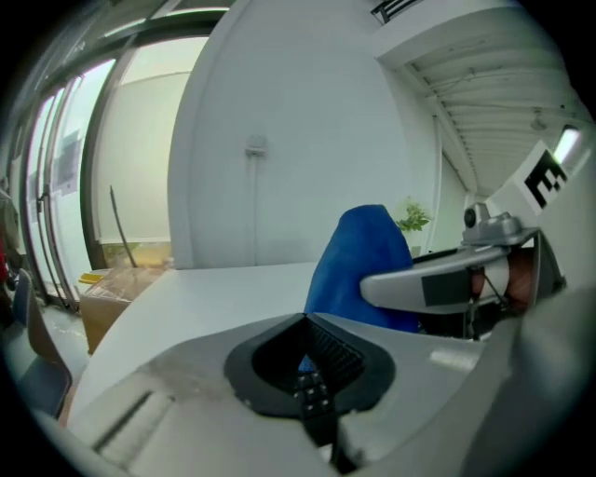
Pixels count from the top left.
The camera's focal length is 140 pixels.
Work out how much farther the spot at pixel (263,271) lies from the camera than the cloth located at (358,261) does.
About 0.387 m further away.

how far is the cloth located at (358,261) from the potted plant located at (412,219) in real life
~0.540 m

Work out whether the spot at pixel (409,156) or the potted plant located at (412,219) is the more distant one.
The spot at pixel (409,156), it's more distant.

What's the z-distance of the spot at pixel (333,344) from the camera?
It's about 0.067 m away.

